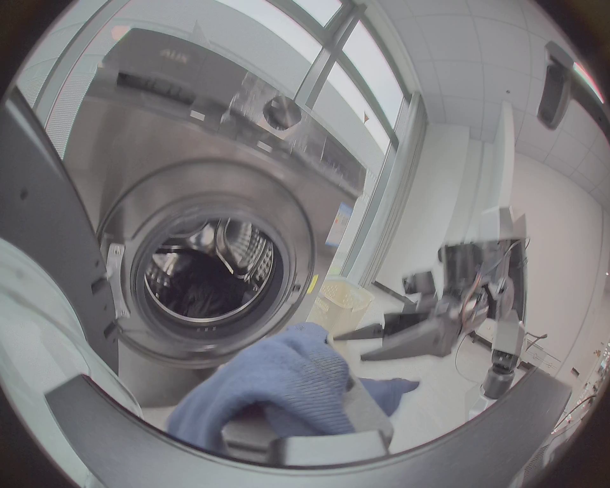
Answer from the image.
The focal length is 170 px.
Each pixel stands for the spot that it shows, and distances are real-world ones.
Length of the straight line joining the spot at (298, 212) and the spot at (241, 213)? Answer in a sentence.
They're about 11.8cm apart.
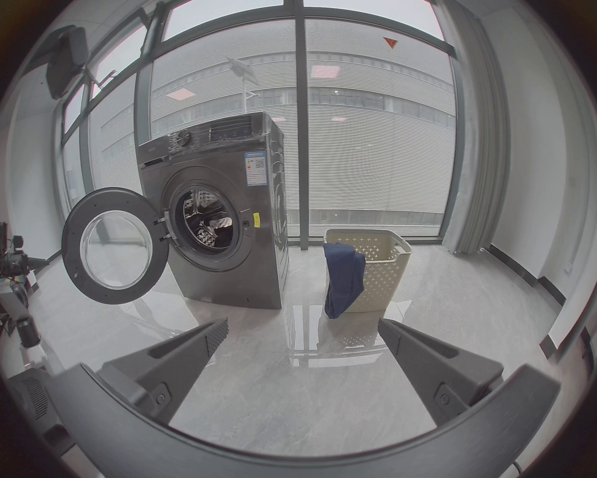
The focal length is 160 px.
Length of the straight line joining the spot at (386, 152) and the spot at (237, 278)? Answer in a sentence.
They're about 137.7cm apart.
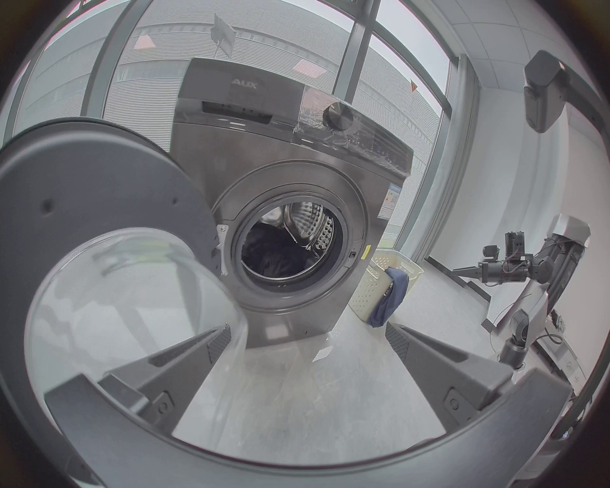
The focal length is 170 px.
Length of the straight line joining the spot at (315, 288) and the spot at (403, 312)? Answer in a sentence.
They're about 90.3cm apart.
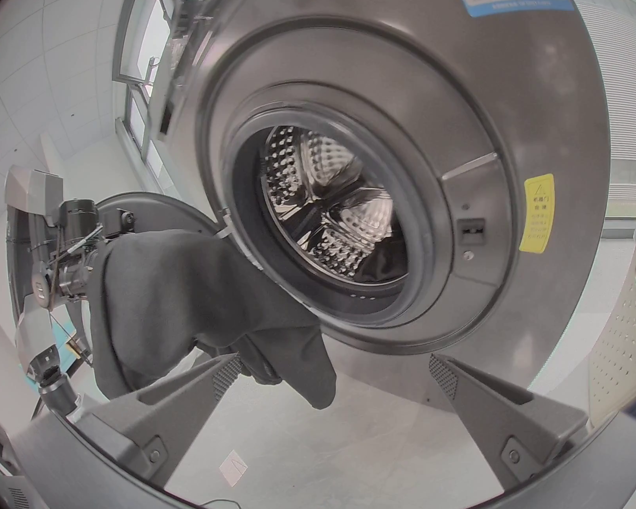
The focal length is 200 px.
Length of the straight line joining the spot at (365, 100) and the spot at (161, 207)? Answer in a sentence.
They're about 36.7cm apart.
